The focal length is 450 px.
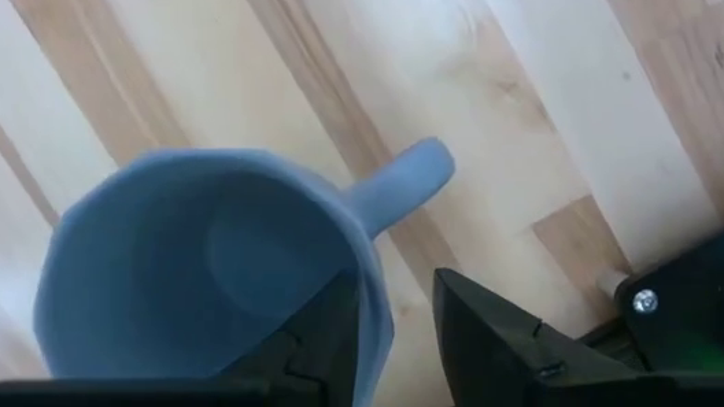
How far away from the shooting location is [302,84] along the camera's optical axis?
0.632ft

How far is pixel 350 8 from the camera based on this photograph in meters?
0.189

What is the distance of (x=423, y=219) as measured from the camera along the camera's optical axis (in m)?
0.199

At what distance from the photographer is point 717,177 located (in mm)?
195

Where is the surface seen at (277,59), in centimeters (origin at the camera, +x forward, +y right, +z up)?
(19.2, -3.6, 6.2)

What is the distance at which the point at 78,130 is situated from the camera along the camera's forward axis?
19.6cm

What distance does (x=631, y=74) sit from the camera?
190mm

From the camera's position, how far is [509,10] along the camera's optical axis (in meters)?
0.188

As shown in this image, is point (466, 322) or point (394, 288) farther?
point (394, 288)

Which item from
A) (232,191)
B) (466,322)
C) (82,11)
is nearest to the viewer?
(466,322)

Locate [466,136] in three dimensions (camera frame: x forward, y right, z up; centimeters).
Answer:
(19.5, 4.5, 2.9)

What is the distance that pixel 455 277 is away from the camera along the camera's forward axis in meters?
0.100

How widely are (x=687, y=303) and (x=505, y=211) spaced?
7.9 cm

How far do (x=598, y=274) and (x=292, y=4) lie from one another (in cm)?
18.0

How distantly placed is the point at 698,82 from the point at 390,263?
0.499 feet

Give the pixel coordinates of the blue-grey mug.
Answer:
(209, 267)

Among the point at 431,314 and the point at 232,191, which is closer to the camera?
the point at 232,191

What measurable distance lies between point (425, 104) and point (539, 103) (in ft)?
0.160
